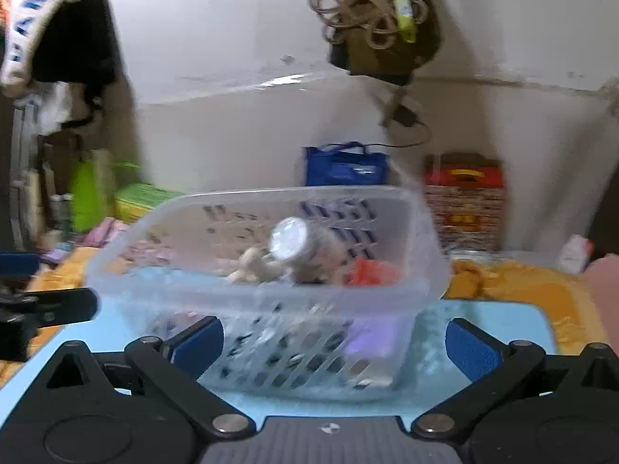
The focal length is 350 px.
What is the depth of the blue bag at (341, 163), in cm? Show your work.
Real span ≈ 24.5 cm
Edge pixels: (305, 163), (387, 163)
Span in the image = 387 - 305 = 82 px
Distance from the camera = focal length · real span / span in the image = 350 · 24.5 / 82 = 104.6 cm
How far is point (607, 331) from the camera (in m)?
0.55
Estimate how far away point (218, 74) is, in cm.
102.7
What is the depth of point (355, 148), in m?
1.07
